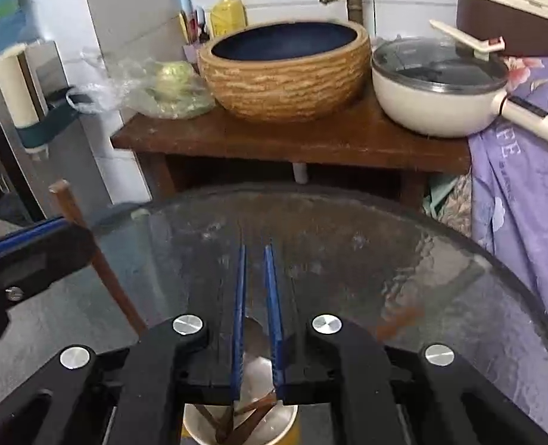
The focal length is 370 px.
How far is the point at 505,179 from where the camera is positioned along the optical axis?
1.832ft

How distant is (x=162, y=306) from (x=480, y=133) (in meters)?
0.615

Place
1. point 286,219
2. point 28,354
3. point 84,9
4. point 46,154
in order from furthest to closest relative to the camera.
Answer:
point 46,154
point 84,9
point 286,219
point 28,354

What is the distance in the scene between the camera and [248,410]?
10.93 inches

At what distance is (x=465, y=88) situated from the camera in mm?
531

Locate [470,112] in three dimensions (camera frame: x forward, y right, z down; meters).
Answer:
(0.551, 0.344, -0.175)

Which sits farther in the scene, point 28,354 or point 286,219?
point 286,219

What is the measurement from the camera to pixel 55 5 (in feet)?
2.152

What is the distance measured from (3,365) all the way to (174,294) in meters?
0.269

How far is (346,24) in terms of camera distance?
0.789 metres

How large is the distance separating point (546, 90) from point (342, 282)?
513 mm

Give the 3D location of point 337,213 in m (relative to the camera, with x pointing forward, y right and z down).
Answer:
(0.534, 0.093, -0.011)

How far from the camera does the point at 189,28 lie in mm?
978

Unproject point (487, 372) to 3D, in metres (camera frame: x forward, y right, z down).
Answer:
(0.321, 0.226, 0.169)

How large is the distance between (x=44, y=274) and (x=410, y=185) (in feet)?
2.246

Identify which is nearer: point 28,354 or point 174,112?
point 28,354

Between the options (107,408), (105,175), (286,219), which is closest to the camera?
(107,408)

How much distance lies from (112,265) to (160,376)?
484 millimetres

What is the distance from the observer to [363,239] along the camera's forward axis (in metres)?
0.491

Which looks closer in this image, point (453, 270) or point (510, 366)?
point (510, 366)

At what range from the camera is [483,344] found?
0.347 metres

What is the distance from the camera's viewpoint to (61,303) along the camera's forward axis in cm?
44.9

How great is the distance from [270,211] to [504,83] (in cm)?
47.5
